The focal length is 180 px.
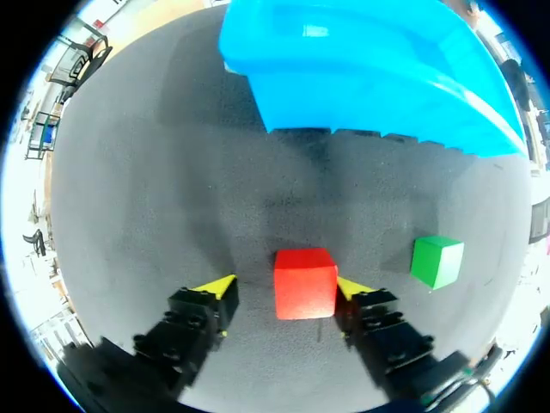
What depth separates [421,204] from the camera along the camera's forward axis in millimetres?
99

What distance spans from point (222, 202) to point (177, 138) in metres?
0.056

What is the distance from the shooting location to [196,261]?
4.12 inches

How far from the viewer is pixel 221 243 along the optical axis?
103 mm

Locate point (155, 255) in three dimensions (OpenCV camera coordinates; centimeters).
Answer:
(-9.2, 3.3, 10.5)

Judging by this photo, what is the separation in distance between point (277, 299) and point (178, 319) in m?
0.049

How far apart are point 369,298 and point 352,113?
0.083 metres

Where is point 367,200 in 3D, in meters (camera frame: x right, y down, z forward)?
(0.050, -0.006, 0.100)

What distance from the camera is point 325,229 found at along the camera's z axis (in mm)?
101

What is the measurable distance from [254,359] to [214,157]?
15.5cm

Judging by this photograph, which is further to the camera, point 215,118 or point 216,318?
point 215,118

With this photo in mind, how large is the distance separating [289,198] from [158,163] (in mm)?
93

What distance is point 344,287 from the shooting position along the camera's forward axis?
0.265ft

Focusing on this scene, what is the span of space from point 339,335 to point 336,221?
0.087m

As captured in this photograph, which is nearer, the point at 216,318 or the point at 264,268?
the point at 216,318

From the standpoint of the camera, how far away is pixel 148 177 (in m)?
0.101

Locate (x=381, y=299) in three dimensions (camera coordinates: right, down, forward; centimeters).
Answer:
(4.2, 3.8, 6.2)

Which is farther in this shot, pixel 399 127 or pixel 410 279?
pixel 410 279

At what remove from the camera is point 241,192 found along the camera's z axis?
10.1 cm

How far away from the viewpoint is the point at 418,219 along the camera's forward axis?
100 millimetres

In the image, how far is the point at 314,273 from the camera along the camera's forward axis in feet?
0.253
